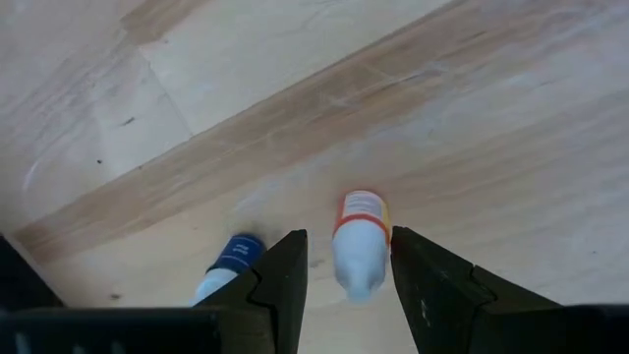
What's the minimum gripper opening that fits around the small orange-banded bottle at pixel (364, 225)?
Answer: 17 millimetres
depth from camera for the small orange-banded bottle at pixel (364, 225)
Answer: 102 millimetres
What's the distance to the small blue-capped bottle at pixel (246, 249) from the camera position?
Answer: 130 millimetres
